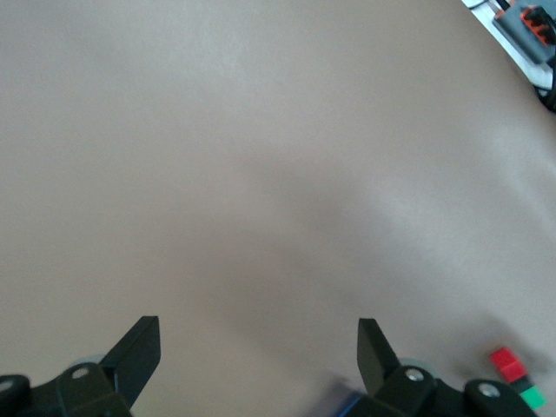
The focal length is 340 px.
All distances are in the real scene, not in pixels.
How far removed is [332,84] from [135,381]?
0.425 m

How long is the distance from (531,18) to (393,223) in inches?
12.33

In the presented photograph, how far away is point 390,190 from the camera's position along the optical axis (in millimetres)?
499

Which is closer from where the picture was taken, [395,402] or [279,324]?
[395,402]

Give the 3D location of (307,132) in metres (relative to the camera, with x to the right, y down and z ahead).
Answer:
(0.037, -0.112, 0.474)

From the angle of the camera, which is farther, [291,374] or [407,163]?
[291,374]

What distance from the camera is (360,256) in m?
0.528

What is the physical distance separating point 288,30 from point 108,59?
9.55 inches

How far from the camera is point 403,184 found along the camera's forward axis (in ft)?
1.629

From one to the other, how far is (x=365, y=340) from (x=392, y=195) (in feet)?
1.298

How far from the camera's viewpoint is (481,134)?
479 mm

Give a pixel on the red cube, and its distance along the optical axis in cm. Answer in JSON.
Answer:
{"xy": [504, 360], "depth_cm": 56.6}

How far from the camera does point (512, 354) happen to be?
1.877ft

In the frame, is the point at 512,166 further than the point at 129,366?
Yes

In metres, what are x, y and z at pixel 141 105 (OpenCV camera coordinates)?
(-0.192, -0.147, 0.460)

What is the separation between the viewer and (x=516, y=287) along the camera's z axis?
54.7 centimetres

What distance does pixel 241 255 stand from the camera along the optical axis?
20.62 inches

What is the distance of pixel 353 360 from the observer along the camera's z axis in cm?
58.0
